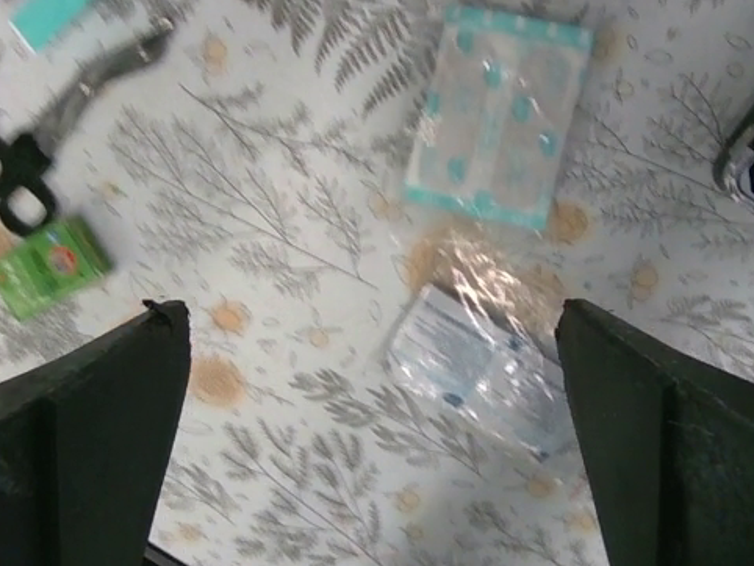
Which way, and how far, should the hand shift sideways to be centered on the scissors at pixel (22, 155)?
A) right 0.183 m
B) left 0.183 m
B)
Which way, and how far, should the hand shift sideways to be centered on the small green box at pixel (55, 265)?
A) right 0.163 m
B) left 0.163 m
B)
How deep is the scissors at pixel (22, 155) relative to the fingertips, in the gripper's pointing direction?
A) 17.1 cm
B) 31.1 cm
A)
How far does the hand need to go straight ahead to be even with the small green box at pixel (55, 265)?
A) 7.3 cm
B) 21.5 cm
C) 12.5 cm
C)
